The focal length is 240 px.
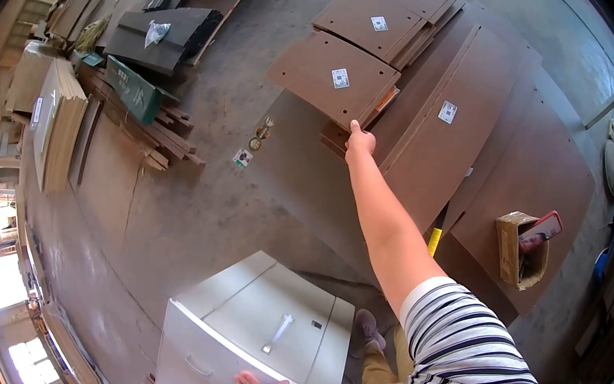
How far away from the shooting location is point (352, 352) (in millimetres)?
1069

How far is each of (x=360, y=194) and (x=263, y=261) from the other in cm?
73.0

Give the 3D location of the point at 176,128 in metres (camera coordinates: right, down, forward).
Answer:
(-0.829, -0.418, 1.314)

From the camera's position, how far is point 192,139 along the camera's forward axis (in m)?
1.314

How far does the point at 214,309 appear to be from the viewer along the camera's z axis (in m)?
0.612

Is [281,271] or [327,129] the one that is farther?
[281,271]

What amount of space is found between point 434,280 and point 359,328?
96.8cm

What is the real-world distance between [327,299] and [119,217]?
5.959ft

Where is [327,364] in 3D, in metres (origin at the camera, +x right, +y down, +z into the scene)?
(0.066, 0.518, 0.573)

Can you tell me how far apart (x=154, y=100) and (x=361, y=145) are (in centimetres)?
136.9

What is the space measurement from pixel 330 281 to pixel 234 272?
56.0 cm

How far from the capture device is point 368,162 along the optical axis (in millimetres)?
460

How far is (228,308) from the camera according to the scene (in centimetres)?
64.5

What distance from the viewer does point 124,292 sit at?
1.554 metres

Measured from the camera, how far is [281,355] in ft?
1.812

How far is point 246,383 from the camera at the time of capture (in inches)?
17.74

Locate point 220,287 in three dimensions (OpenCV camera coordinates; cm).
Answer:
(-29.6, 32.4, 72.6)

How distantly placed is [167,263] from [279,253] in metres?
0.858

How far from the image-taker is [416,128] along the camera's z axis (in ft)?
1.883
